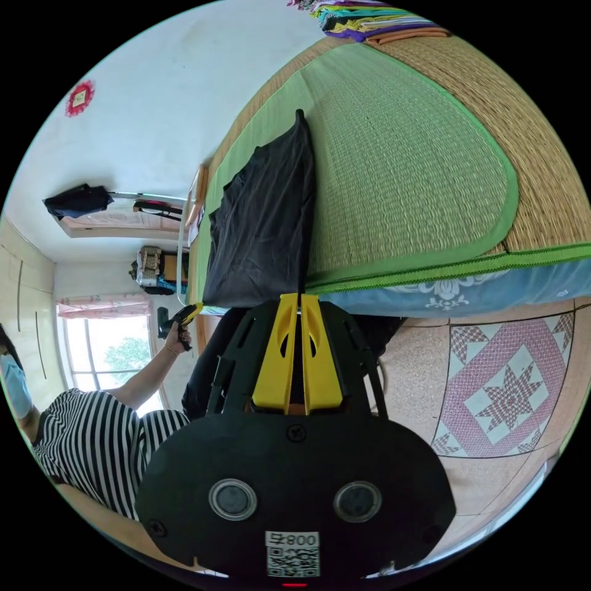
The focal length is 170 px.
Pick the farther one: the spot at <413, 368> or the spot at <352, 245>. -> spot at <413, 368>
Need to know if the spot at <435, 253> is further from the camera than the spot at <194, 171>. Reply YES or NO. -> NO
How far is the spot at <176, 383> from me, looking through this camera? In cm, please. No need to be exact. Leave out the unit. -> 303
Please give distance of the spot at <352, 245> from the spot at <435, 253>. In cm, please. No need to be exact. Leave out the unit. -> 11
the depth at the spot at <400, 186>? In cm, please. No need to be exact. Leave out the unit. -> 17
